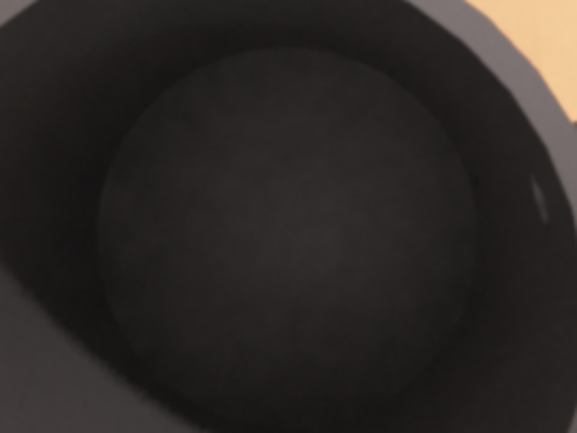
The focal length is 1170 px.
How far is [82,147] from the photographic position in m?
0.185

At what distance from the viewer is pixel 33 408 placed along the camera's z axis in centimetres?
15.3

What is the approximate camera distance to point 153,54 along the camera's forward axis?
0.173 metres

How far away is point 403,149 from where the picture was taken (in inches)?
8.26

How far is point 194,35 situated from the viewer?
171mm

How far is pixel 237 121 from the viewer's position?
0.694 feet

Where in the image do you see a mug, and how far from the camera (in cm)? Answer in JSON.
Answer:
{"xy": [255, 300], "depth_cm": 21.3}

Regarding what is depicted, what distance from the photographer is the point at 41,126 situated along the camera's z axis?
0.154 m
